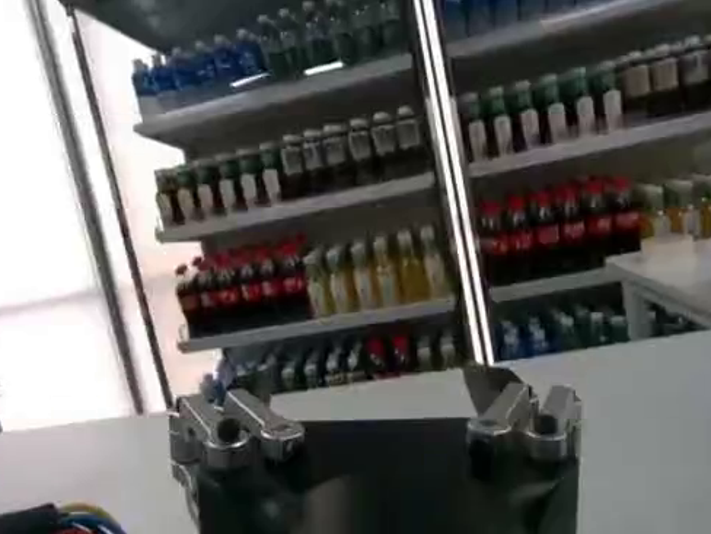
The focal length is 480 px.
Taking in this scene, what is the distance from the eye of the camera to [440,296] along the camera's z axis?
1.40m

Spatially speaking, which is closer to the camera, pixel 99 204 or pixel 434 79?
pixel 434 79

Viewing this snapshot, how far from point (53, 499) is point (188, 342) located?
102.0cm

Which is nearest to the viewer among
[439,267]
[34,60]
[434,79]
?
[434,79]

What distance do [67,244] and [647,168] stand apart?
2443mm

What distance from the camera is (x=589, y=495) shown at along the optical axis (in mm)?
362

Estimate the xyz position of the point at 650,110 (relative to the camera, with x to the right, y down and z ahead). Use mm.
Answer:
(818, -433, 1327)

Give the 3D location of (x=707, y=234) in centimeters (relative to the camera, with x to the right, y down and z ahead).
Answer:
(94.1, -8.7, 127.2)

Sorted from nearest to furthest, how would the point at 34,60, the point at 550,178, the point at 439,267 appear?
the point at 439,267
the point at 550,178
the point at 34,60

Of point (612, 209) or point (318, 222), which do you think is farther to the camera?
point (318, 222)

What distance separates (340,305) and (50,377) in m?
1.82

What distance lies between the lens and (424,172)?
1418 millimetres

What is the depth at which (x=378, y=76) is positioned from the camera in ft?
4.62

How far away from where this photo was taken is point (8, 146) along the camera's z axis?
7.390 ft

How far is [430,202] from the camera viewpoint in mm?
1730

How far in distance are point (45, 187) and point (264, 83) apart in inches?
55.34

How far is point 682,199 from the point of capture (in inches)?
50.35

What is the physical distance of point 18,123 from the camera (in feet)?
7.32

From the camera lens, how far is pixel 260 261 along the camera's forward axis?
4.974ft

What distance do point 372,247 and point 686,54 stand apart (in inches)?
38.86

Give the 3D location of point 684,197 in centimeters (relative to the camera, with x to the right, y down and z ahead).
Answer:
(88.1, -18.5, 127.8)

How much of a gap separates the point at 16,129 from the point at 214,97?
133.3 cm
